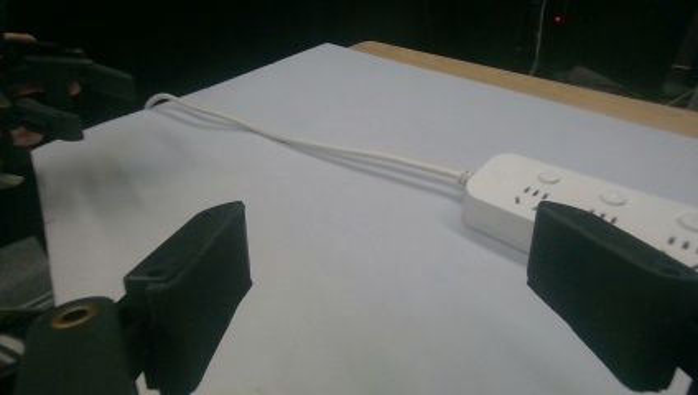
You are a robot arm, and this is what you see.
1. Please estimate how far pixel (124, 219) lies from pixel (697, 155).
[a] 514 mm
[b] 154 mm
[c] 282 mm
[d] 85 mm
[a]
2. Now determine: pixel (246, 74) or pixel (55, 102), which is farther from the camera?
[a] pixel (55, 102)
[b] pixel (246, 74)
[b]
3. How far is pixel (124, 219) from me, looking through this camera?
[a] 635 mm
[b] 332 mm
[b]
